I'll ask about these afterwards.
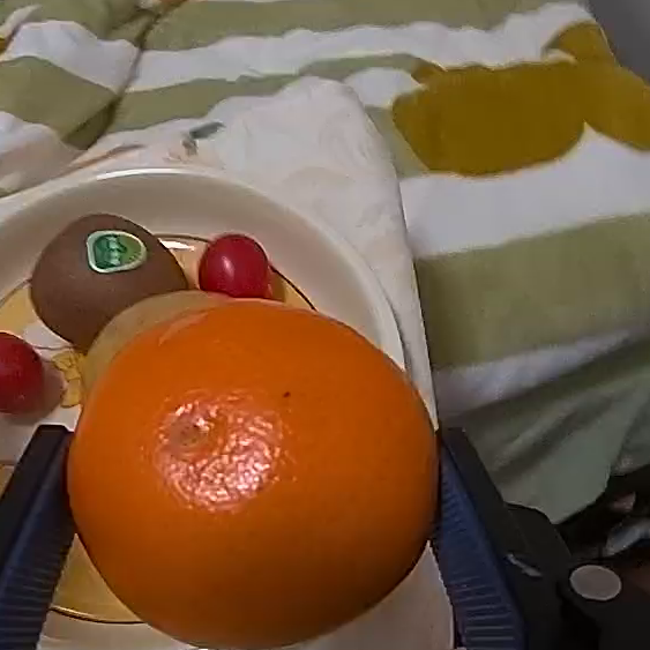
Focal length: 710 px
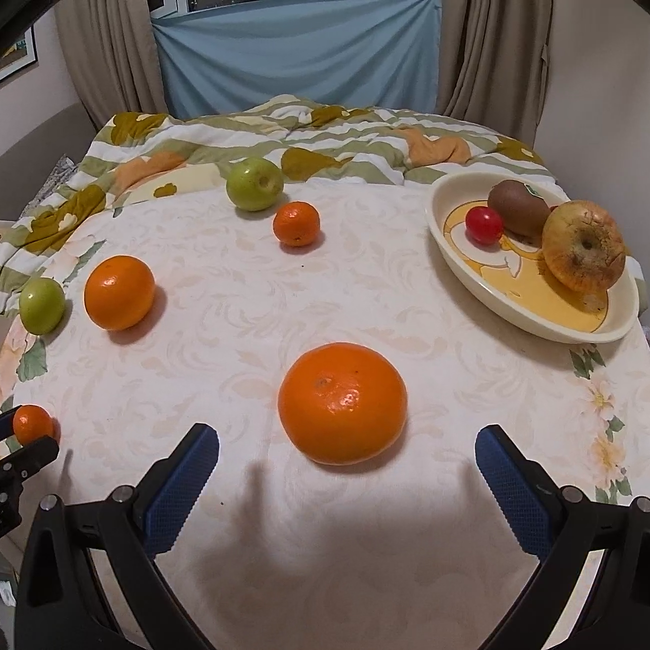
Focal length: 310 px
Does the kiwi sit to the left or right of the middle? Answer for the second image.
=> right
